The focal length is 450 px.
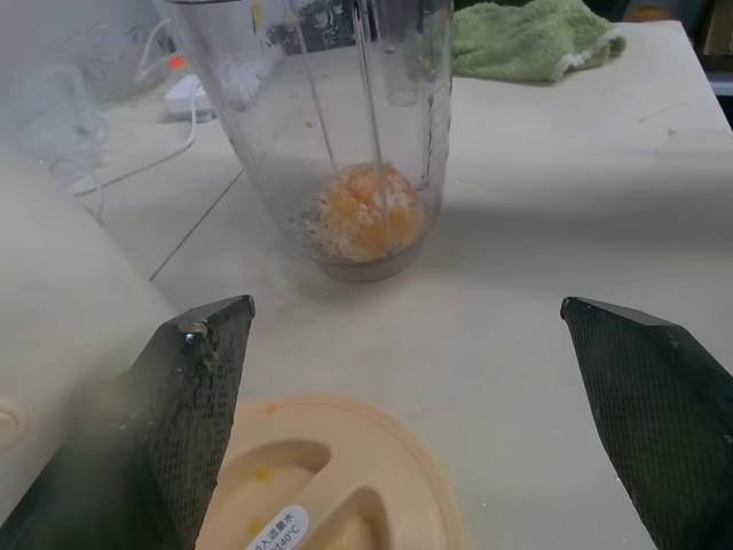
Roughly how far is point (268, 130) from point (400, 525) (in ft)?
0.514

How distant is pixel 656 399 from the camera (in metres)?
0.068

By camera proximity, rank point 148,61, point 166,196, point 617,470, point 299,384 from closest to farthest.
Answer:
point 617,470, point 299,384, point 166,196, point 148,61

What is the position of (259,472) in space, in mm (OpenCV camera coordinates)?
(-40, 75, 174)

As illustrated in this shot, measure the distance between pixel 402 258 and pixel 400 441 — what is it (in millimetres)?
112

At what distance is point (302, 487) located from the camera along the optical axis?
0.166 metres

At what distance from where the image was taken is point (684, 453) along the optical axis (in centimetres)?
6.2

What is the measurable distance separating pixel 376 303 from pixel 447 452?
0.094 meters

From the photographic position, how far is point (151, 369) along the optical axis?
0.064m

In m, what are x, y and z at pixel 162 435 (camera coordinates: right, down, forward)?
(-0.026, 0.020, 0.058)

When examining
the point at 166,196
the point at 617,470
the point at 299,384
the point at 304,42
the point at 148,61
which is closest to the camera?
the point at 617,470

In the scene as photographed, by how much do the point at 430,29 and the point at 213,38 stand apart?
8.4cm

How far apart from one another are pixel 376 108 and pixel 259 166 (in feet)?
0.200

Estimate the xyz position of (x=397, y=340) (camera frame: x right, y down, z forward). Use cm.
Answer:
(1.8, 3.2, 23.3)

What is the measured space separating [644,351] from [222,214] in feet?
1.050

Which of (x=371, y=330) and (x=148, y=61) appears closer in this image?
(x=371, y=330)

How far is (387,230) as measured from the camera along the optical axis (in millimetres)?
233

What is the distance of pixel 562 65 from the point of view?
0.419m

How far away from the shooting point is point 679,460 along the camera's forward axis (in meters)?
0.063

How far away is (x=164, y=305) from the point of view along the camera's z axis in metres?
0.213

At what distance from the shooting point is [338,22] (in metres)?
0.154

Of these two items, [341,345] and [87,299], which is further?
[341,345]

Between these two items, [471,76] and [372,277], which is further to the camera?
[471,76]
